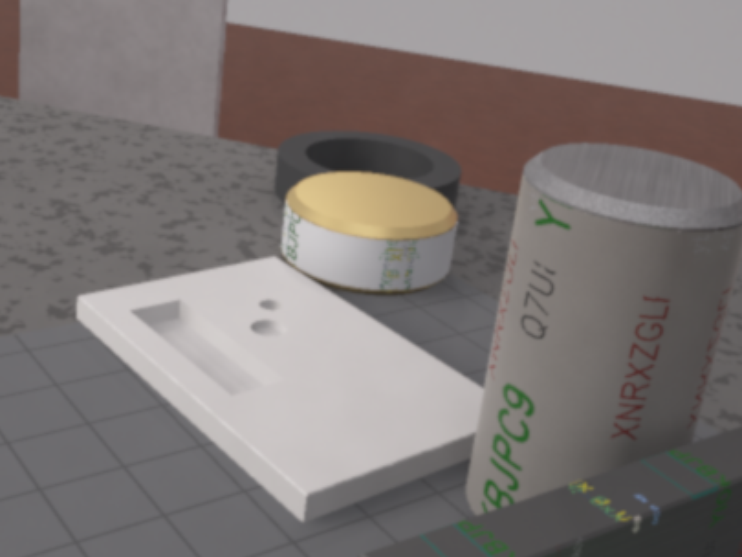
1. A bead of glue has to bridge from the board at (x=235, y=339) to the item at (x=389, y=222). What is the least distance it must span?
1.0 cm.
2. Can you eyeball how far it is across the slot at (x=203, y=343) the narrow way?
2.5 cm.
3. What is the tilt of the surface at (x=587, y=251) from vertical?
0 degrees.
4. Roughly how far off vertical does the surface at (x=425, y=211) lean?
90 degrees.
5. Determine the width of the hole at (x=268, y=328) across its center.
1.5 cm.
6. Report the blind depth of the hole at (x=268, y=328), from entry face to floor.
0.4 cm.
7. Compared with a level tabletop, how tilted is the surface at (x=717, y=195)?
0 degrees.
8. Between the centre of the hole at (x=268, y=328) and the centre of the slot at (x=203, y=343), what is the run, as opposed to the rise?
3.1 cm.
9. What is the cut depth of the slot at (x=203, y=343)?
0.9 cm.
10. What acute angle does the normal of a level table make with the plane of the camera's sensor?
24 degrees.
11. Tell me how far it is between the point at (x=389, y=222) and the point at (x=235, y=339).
10.9 cm.
